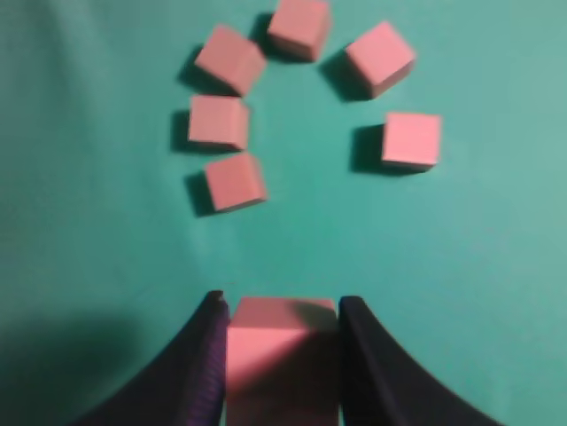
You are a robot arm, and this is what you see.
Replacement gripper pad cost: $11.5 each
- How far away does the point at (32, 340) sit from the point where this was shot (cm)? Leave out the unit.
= 30.3
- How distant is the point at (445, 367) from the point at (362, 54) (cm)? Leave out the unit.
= 19.7
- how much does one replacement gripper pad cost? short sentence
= One replacement gripper pad costs $11.5.
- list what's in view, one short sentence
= Several pinkish-red cubes on a green surface, with a dark gripper at the bottom holding another pinkish-red block.
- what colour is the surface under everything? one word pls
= Green
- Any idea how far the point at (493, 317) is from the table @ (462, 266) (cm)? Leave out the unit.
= 3.4
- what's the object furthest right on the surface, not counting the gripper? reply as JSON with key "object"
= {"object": "cube"}
